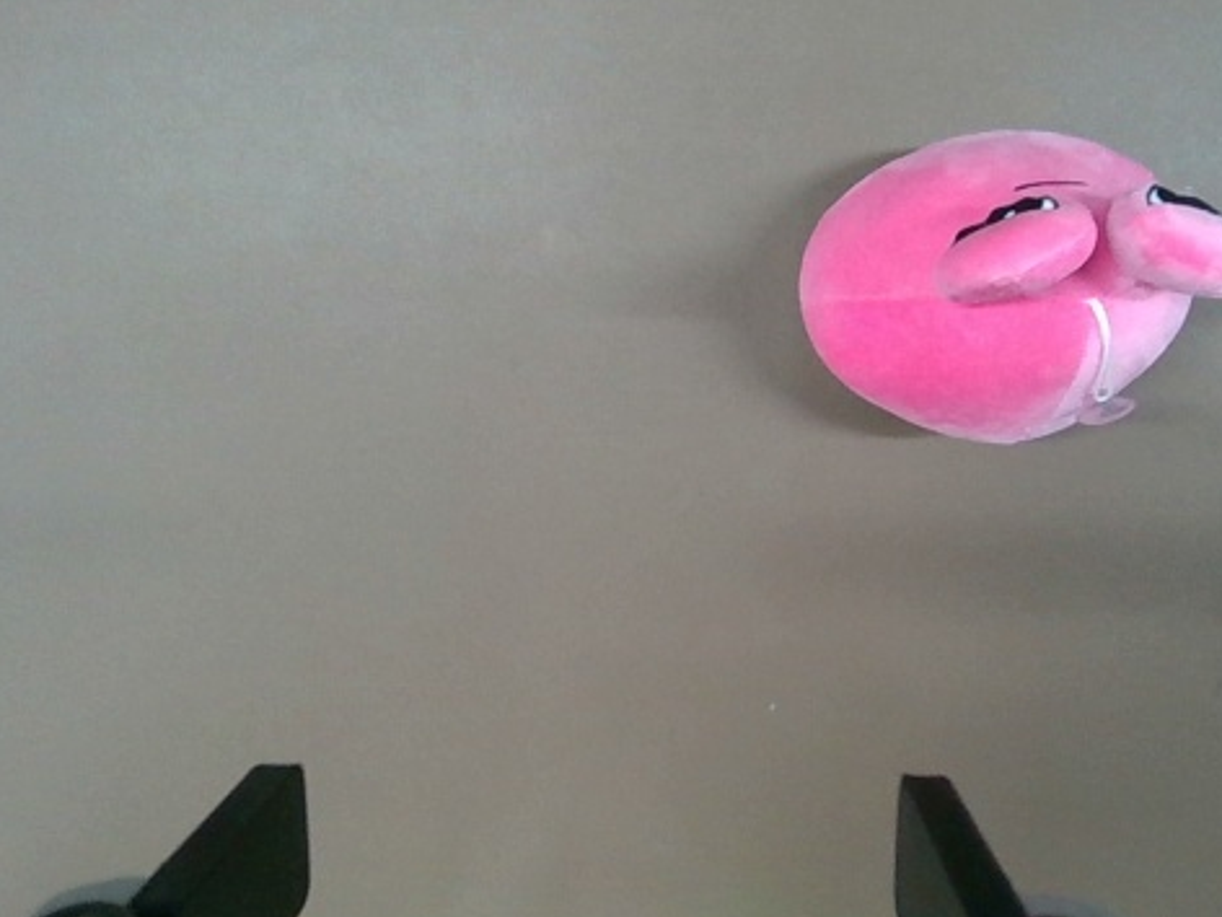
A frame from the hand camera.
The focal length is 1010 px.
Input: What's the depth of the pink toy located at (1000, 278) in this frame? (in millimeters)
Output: 382 millimeters
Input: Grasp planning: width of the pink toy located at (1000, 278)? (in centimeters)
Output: 16.1 centimeters
